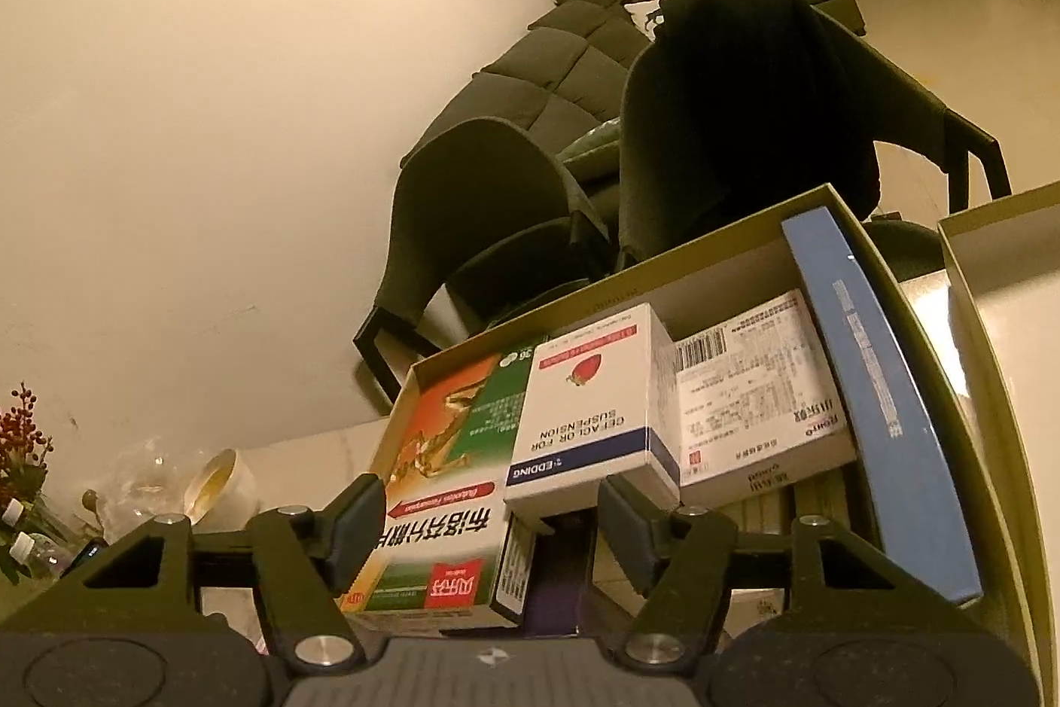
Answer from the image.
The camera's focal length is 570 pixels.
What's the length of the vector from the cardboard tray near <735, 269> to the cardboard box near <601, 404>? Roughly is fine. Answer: 9 centimeters.
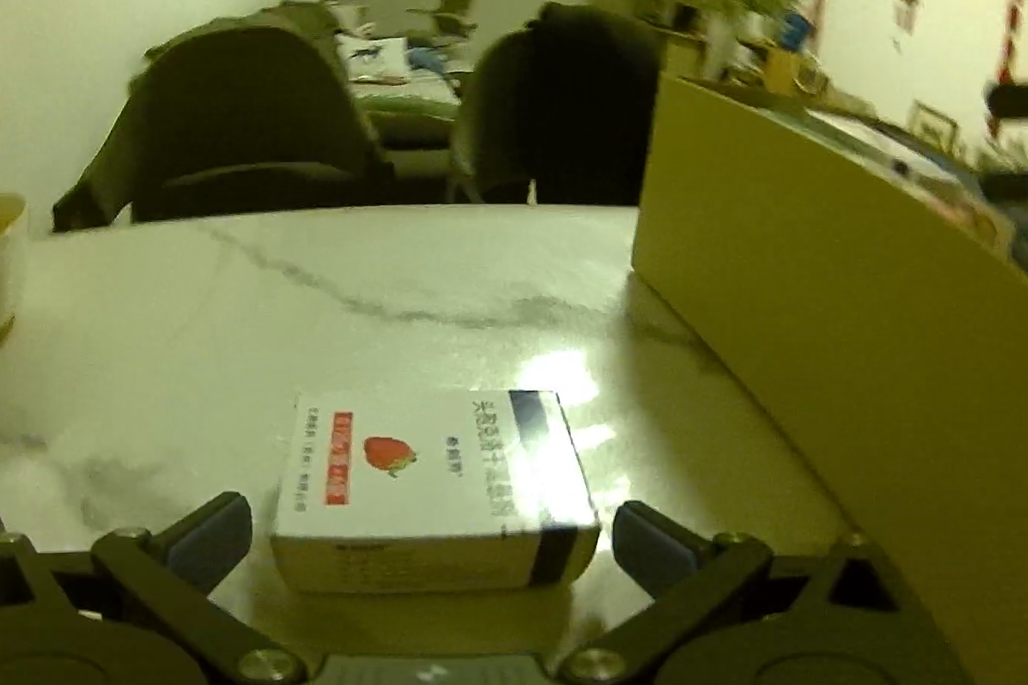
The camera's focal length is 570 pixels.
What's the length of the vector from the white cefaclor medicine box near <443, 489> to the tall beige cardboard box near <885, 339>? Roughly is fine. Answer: 15 centimeters.
